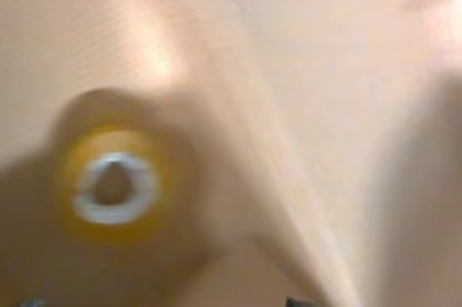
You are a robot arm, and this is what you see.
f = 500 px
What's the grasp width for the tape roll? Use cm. It's about 5 centimetres across.
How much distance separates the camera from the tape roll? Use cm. Maybe 25 centimetres.
